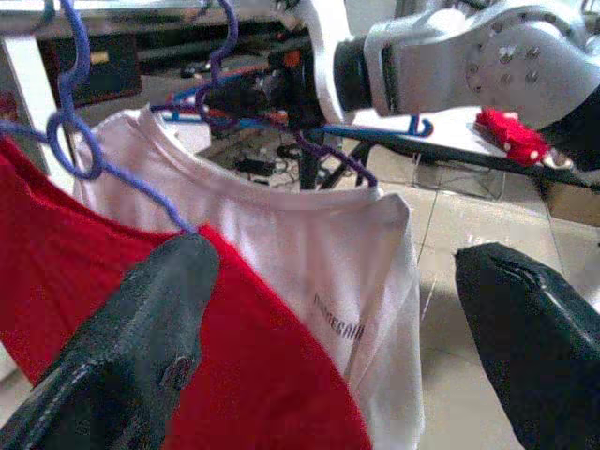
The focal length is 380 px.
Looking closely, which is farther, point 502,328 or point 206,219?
point 206,219

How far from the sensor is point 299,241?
0.35 metres

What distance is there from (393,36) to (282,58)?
0.07m

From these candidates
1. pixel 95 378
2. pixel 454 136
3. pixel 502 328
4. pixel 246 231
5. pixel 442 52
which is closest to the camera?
pixel 95 378

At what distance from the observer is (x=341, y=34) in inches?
9.45

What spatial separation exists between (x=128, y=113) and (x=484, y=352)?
1.188 ft

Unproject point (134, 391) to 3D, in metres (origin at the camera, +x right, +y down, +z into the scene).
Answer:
(-0.027, 0.027, 0.060)

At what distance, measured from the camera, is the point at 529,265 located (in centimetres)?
7.9

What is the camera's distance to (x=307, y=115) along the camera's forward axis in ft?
0.84

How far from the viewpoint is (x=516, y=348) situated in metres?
0.07

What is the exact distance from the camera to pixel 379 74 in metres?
0.23

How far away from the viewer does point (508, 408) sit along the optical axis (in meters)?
0.08

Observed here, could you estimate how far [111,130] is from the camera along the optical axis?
1.173 feet

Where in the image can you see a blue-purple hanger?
(75, 141)

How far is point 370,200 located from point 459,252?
226mm

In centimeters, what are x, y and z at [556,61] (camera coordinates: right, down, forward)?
(12.8, -8.3, 19.0)

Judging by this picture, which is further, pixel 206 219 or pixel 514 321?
pixel 206 219
